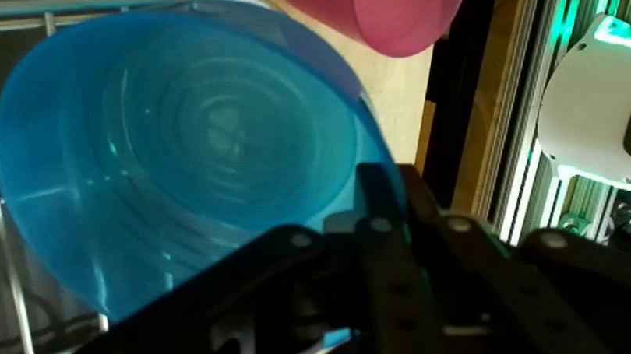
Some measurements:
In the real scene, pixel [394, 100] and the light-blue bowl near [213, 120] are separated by 247 millimeters, point to point.
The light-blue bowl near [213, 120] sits 192 millimeters from the camera.
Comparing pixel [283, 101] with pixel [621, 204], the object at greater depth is pixel [621, 204].
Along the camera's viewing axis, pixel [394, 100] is 419 millimeters out.
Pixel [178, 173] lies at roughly 205 millimeters from the camera.
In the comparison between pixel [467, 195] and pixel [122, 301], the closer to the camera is pixel [122, 301].
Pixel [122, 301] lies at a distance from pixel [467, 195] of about 537 millimeters.
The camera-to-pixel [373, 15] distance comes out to 279 millimeters.
